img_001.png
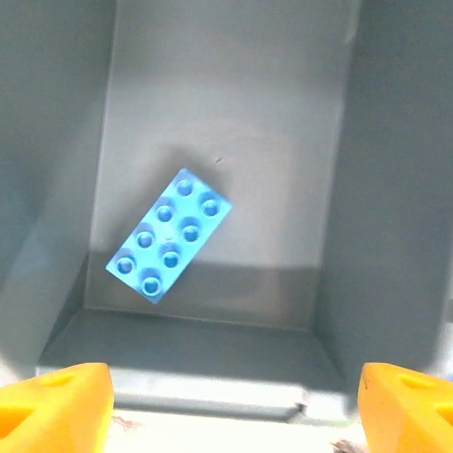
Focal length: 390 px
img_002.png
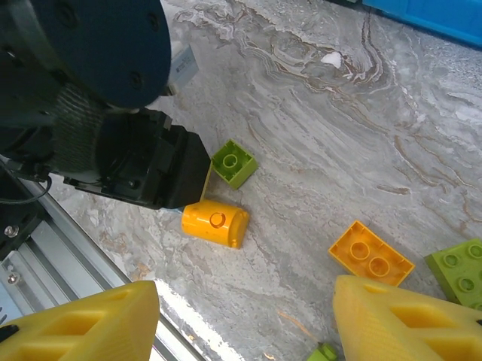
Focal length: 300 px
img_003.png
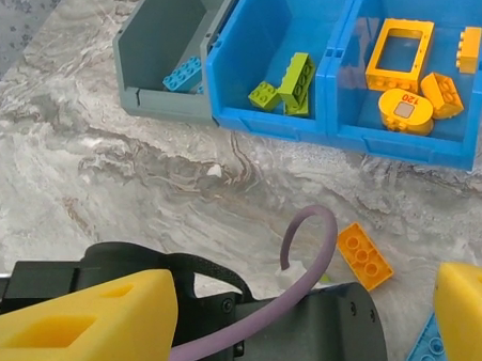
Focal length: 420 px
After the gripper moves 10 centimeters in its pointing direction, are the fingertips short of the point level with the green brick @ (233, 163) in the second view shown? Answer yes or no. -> Yes.
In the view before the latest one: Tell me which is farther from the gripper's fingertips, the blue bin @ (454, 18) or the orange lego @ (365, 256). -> The blue bin.
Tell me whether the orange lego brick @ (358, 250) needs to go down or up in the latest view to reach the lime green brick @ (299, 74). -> Up.
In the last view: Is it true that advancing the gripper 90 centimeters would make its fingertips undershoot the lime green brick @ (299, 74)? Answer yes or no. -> No.
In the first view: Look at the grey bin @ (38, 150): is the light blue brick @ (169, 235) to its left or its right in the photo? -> Right.
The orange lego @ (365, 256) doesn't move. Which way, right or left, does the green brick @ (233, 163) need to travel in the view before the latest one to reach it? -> Right.
